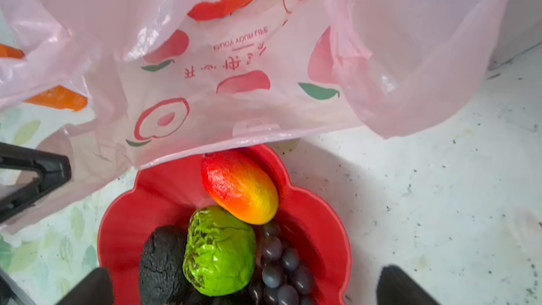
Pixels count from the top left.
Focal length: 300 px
- To end up at the mango at pixel (240, 187), should the red plate at pixel (324, 237) be nudged left or right?
- left
- Which direction, right or left, gets the red plate at pixel (324, 237) over to the avocado at pixel (162, 273)?
- left
- Compared to the mango at pixel (240, 187), is the avocado at pixel (162, 273) down or up on screen?
- down
- To drag the red plate at pixel (324, 237) across to the mango at pixel (240, 187), does it go up or down in the image?
- up
